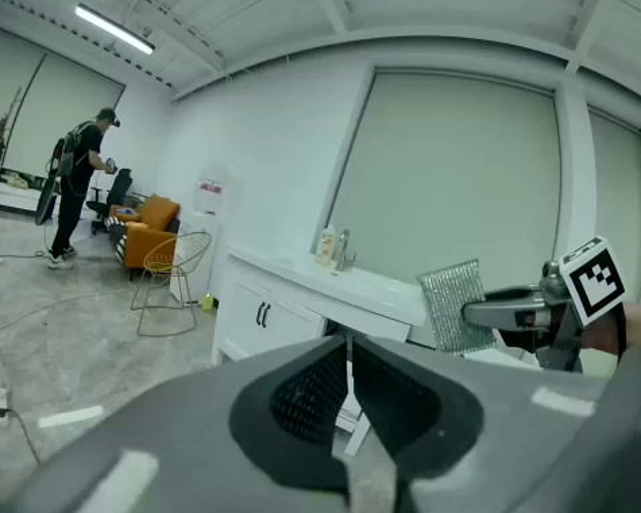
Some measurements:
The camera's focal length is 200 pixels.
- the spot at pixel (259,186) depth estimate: 164cm
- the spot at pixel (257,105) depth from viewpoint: 174cm
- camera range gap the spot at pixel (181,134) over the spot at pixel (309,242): 107cm
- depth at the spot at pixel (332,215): 150cm
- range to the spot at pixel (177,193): 232cm
